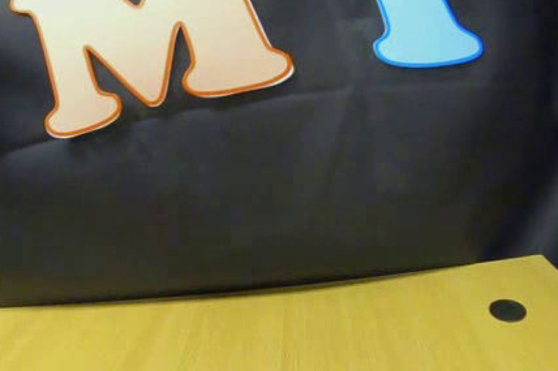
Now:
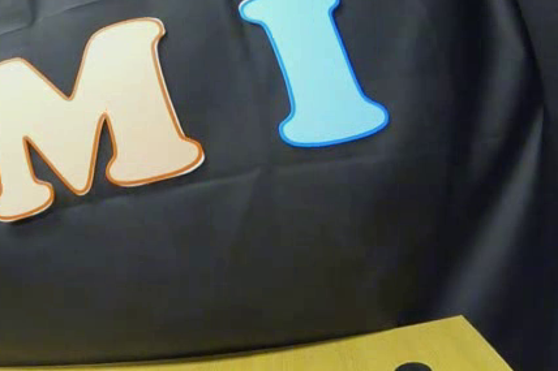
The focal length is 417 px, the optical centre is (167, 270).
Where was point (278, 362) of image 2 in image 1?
[366, 296]
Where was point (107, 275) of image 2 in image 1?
[182, 197]
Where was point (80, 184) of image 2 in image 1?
[152, 94]
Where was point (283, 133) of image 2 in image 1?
[378, 51]
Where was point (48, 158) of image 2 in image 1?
[114, 67]
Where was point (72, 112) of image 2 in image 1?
[141, 20]
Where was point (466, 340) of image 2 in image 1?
[550, 280]
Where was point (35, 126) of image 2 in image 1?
[98, 36]
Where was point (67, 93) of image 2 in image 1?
[134, 1]
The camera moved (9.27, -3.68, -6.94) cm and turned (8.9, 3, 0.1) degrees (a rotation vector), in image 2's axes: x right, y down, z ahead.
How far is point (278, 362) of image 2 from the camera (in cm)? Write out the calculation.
Same point in image 1: (366, 296)
Lens distortion: too large to triangulate
Depth ≈ 67.4 cm
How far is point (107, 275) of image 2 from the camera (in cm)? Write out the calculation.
Same point in image 1: (182, 197)
Lens distortion: too large to triangulate
Depth ≈ 72.0 cm
